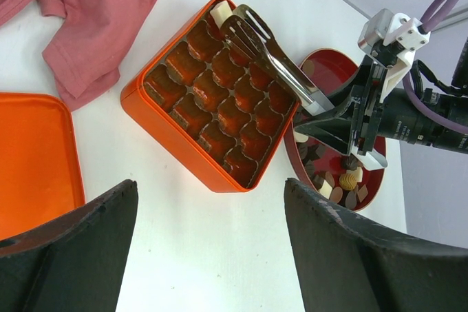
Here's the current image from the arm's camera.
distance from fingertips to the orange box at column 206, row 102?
0.224 meters

